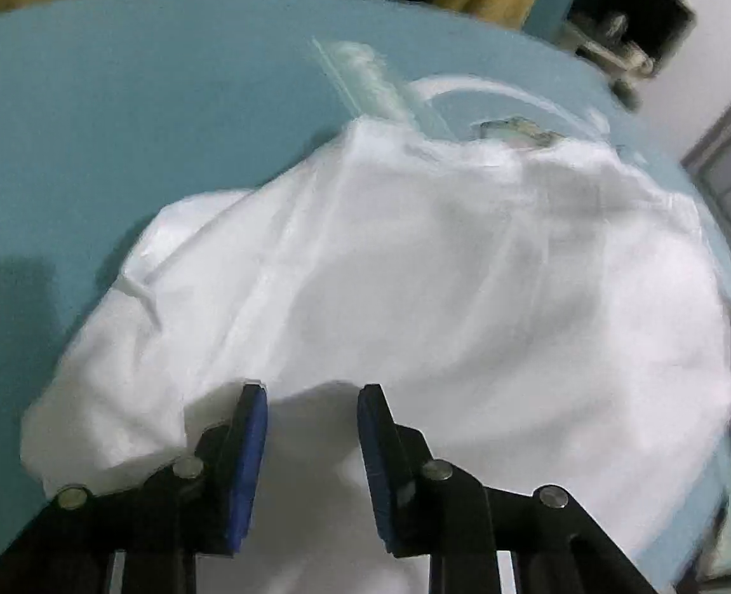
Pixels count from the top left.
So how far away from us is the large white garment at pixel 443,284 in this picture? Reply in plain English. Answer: Looking through the camera, the large white garment at pixel 443,284 is about 6.5 inches away.
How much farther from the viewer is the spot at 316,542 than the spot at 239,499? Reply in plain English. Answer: The distance from the camera to the spot at 316,542 exceeds that to the spot at 239,499 by 1.2 inches.
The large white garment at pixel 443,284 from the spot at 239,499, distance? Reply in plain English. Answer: The vector from the large white garment at pixel 443,284 to the spot at 239,499 has a length of 4.7 inches.
